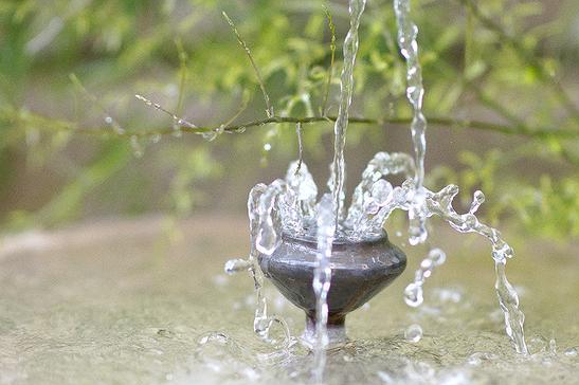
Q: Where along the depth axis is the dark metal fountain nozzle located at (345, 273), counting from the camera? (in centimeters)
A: 71.7 centimeters from the camera.
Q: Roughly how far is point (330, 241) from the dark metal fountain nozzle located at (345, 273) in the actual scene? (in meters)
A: ~0.018 meters
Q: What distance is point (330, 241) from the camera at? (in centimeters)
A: Its depth is about 72.5 centimeters.
